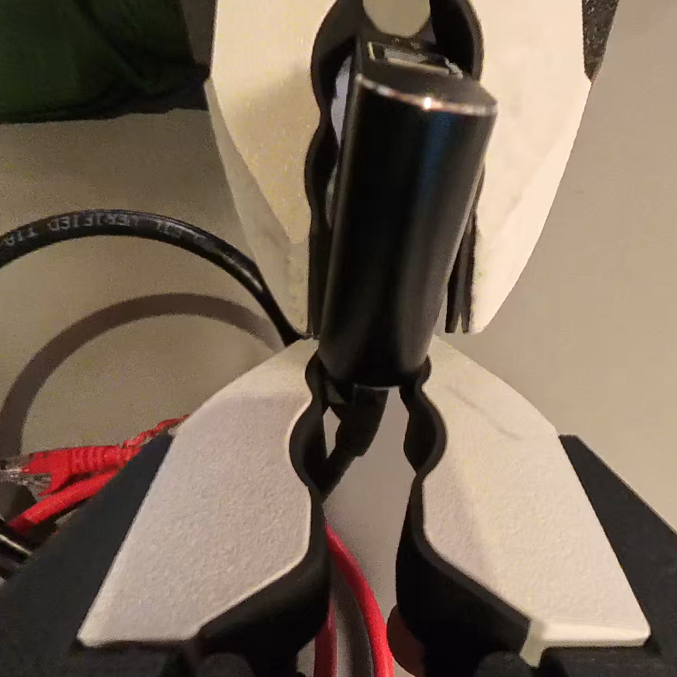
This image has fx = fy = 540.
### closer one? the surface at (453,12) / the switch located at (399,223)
It looks like the switch located at (399,223) is nearer.

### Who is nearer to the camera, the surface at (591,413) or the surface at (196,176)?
The surface at (591,413), it seems.

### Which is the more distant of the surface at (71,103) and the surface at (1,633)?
The surface at (71,103), it's more distant.

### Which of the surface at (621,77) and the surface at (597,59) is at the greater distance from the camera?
The surface at (621,77), it's more distant.

